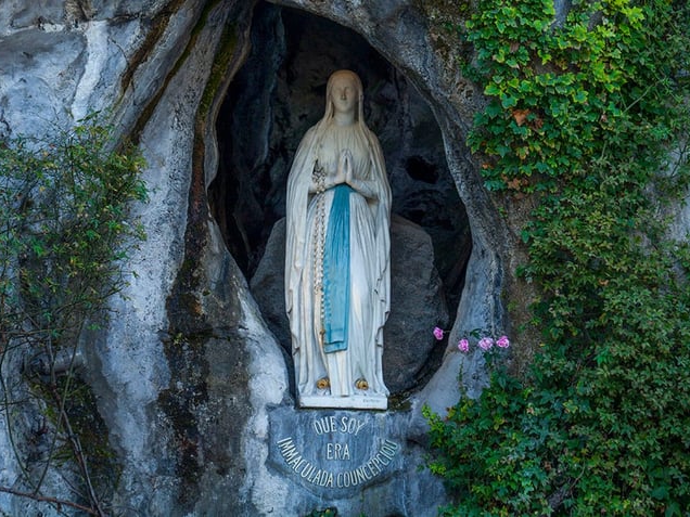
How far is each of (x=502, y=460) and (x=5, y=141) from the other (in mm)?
3487

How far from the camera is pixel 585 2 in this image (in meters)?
7.35

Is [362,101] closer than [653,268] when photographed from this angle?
No

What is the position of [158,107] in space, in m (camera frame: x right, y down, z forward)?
(-1.22, -0.99, 8.14)

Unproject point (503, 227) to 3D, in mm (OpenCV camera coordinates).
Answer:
(973, -193, 7633)

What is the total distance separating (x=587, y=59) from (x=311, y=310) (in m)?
2.31

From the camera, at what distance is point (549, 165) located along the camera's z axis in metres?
7.32

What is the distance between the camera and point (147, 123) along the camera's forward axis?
8.11 meters

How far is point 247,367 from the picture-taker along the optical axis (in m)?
7.94

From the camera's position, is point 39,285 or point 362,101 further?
point 362,101

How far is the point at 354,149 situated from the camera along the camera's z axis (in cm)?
827

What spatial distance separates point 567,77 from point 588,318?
141 centimetres

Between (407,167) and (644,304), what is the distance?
2773mm

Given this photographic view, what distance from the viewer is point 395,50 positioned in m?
7.68

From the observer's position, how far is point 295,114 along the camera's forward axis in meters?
9.31

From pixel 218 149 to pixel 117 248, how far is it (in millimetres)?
1373

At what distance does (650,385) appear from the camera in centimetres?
690

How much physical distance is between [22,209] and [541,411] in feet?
10.6

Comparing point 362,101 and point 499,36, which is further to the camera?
point 362,101

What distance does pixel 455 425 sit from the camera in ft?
24.7

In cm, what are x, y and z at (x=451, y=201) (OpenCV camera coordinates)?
(79, -42, 918)
